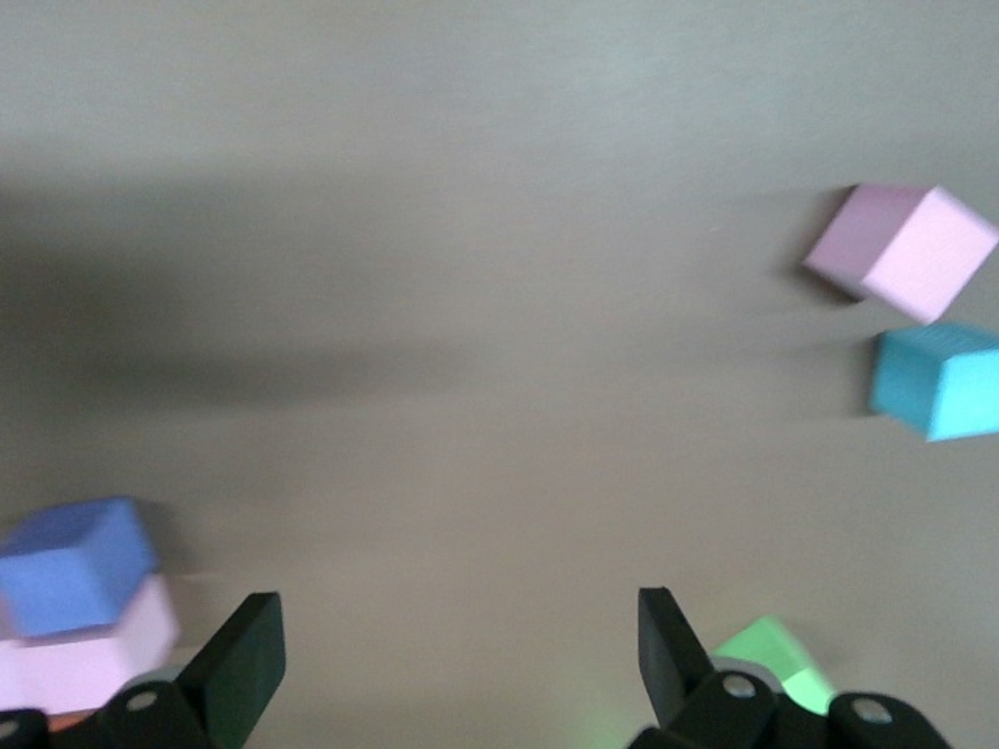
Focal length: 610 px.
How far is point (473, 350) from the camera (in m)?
0.406
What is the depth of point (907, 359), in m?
0.413
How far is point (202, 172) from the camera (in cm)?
34.7
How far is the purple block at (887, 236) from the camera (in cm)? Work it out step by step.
Actual size ≈ 8.4 cm
Opposite edges: (844, 206), (960, 288)
Apparent size = √((960 - 844)² + (288 - 206)²) = 142 px
Depth = focal length · actual size / apparent size = 610 · 8.4 / 142 = 36.1 cm
